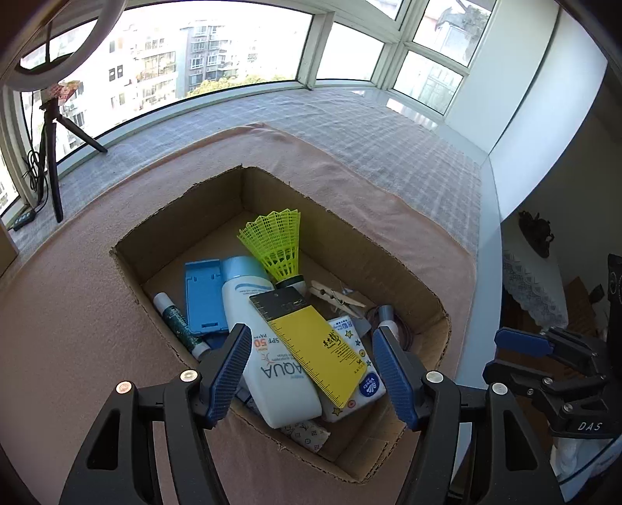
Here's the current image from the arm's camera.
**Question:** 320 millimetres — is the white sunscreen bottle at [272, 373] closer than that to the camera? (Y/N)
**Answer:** Y

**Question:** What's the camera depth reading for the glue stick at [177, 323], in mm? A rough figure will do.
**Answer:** It's roughly 169 millimetres from the lens.

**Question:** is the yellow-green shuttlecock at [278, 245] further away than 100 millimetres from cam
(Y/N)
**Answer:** Y

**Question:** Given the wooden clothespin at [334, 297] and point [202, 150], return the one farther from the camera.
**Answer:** Point [202, 150] is deeper.

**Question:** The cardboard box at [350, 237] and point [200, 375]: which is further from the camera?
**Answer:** The more distant is the cardboard box at [350, 237].

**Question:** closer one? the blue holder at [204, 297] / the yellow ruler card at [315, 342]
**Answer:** It looks like the yellow ruler card is nearer.

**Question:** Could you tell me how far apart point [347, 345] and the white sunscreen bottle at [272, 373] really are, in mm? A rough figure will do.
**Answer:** That's roughly 70 millimetres.

